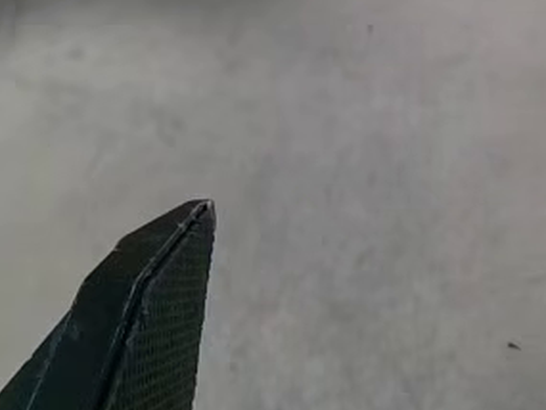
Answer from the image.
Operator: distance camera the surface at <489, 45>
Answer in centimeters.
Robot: 22.5 centimeters, roughly.
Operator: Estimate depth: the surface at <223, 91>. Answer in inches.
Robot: It's about 10.3 inches away.
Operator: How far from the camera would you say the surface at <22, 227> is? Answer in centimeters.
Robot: I'd say 25.0 centimeters.
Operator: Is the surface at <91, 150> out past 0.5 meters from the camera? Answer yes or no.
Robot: no
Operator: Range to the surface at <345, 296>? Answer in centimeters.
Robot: 19.4 centimeters.
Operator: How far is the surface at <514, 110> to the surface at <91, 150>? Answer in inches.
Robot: ~5.5 inches
